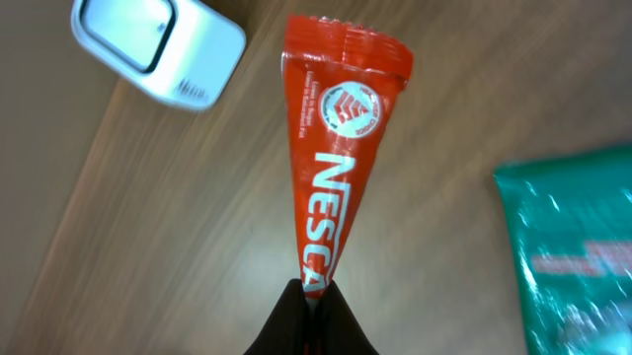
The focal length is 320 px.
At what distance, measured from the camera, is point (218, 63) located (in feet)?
0.97

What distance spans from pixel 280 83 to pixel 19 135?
32.4 centimetres

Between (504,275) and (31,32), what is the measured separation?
1.545ft

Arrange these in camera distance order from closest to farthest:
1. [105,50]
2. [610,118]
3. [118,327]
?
1. [610,118]
2. [105,50]
3. [118,327]

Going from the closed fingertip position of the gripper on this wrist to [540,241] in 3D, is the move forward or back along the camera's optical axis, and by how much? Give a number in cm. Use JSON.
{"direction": "forward", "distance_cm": 10.4}

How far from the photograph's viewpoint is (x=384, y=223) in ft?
0.85

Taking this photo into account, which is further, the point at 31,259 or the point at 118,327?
the point at 31,259

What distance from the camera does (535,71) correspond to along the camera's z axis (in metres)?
0.21

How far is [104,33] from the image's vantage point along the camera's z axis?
0.28 m

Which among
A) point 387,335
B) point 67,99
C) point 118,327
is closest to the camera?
point 387,335

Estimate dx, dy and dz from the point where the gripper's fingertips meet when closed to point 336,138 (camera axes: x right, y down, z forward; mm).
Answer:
(6, -45, -13)

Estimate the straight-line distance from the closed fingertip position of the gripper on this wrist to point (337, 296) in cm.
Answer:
1.8

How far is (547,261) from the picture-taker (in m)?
0.20

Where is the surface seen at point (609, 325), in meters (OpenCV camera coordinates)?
(0.172, 0.087, 0.184)

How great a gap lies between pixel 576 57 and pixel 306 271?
22.3 centimetres

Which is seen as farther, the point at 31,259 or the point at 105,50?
the point at 31,259

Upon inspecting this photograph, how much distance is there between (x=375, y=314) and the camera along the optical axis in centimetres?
26.7

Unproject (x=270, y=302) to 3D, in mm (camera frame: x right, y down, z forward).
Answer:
(-42, 124, 316)

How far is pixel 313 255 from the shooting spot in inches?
3.35

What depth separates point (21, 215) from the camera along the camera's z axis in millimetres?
443

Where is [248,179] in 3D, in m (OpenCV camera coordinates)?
(-0.064, 0.003, 0.320)

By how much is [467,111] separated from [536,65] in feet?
0.16

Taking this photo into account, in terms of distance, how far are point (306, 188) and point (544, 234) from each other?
0.19m

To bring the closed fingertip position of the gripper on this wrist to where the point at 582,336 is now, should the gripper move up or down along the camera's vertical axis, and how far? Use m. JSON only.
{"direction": "down", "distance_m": 0.062}

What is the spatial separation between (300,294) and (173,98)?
10.53 inches

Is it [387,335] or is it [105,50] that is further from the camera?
[105,50]

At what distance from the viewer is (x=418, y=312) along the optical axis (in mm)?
250
